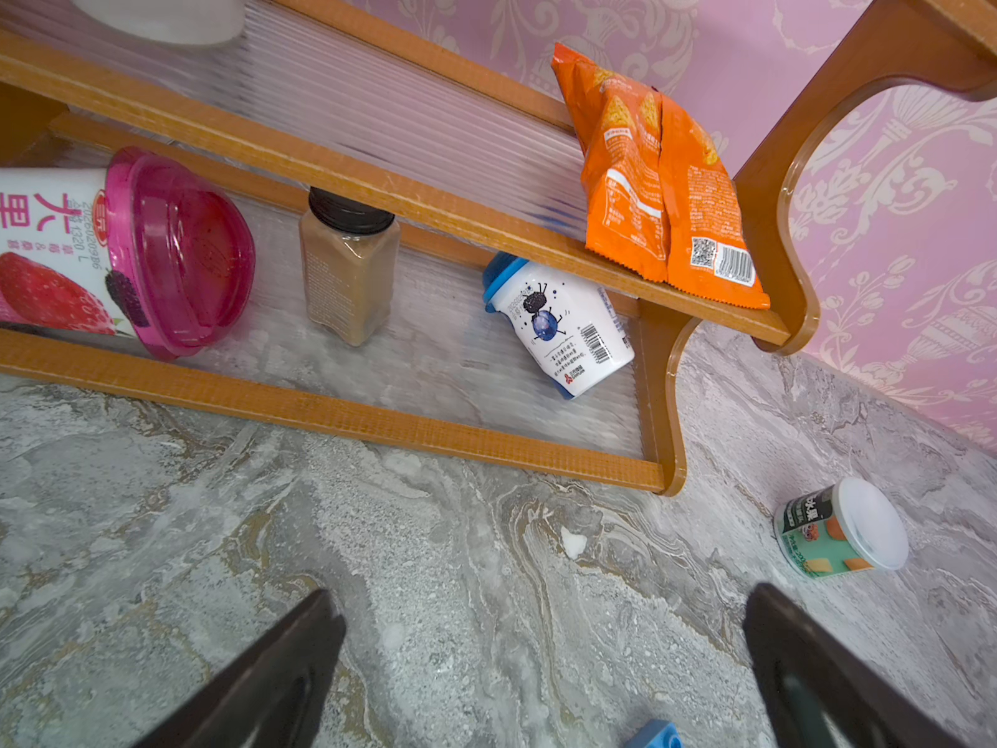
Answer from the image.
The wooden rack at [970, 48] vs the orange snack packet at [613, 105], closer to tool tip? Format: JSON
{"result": "orange snack packet"}
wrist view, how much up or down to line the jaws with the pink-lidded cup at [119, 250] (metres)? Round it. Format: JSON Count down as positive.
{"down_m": -0.05}
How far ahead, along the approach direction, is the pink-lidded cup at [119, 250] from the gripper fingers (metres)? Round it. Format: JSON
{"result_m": 0.13}
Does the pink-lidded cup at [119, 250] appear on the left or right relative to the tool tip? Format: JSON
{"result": "left"}
